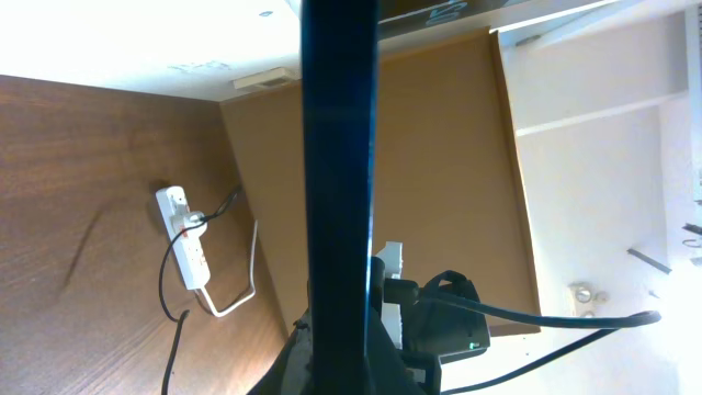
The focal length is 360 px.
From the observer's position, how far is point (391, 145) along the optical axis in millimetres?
983

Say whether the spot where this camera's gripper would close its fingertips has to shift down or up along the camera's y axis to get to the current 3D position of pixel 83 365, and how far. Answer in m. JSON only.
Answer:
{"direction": "down", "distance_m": 0.185}

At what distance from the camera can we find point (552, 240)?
101.85 inches

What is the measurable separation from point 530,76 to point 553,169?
0.760m

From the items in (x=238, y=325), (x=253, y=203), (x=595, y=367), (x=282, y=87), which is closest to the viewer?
(x=238, y=325)

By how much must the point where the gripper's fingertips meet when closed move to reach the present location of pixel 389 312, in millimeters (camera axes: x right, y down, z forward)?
(25, 37, 125)

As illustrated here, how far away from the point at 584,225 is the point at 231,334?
102.48 inches

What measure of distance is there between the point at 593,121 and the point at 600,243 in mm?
888

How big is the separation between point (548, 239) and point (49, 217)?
2821 mm

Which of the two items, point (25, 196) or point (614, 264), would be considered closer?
point (25, 196)

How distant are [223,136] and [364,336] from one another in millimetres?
1040

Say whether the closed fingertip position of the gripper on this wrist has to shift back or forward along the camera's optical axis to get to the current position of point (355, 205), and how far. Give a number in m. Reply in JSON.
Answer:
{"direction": "back", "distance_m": 0.041}

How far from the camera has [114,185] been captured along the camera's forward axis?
0.579 metres

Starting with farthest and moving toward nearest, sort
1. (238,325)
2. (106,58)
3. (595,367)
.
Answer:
(595,367)
(238,325)
(106,58)

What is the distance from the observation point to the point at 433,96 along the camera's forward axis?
948mm

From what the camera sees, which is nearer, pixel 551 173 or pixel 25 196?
pixel 25 196

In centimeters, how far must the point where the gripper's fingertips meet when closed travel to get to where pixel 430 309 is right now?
20.0

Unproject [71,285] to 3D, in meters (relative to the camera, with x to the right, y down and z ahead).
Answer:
(-0.371, 0.116, 0.467)

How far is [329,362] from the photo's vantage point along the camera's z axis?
0.208 ft

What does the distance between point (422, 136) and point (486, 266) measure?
1.347ft

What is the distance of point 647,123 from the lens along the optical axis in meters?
2.351

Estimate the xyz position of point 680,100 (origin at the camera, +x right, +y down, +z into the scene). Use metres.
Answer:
(1.867, -0.554, 2.002)

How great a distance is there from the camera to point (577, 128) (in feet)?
7.808

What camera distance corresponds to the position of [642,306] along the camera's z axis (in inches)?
104.20

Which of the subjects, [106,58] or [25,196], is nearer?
[25,196]

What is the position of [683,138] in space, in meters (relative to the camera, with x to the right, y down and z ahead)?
(2.002, -0.357, 2.125)

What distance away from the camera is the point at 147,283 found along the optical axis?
0.602 metres
